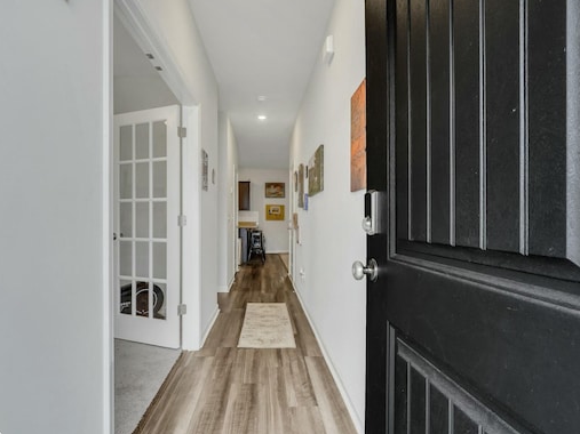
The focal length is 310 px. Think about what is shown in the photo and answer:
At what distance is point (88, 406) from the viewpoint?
99 cm

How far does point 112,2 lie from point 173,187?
4.82 ft

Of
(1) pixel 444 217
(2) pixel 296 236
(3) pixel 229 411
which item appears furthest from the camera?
(2) pixel 296 236

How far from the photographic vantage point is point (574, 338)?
1.22ft

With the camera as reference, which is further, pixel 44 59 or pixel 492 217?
pixel 44 59

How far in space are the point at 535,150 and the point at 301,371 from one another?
208 centimetres

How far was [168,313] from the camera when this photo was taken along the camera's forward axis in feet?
8.04

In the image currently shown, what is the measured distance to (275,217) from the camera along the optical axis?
9.22 m

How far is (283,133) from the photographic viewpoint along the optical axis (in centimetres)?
549

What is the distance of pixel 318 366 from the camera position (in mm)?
2227

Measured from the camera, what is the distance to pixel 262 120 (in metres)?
4.83

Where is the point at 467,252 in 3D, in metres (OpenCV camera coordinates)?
(0.31, 0.06, 0.55)

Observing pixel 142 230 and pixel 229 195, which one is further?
pixel 229 195

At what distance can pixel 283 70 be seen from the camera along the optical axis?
3.17 metres

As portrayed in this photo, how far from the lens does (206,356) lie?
2328 mm

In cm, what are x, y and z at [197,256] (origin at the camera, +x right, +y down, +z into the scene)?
(-75, 32, 246)

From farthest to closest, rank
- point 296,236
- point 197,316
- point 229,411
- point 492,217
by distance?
point 296,236 > point 197,316 > point 229,411 > point 492,217

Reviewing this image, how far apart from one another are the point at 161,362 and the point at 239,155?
5667 mm

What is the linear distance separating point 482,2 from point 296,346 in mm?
2513

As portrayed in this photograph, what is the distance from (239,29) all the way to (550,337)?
9.09ft

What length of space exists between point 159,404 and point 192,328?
0.76 m

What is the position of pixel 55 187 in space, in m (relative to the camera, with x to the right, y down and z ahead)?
(-0.65, -0.08, 0.83)

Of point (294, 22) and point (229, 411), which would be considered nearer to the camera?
point (229, 411)
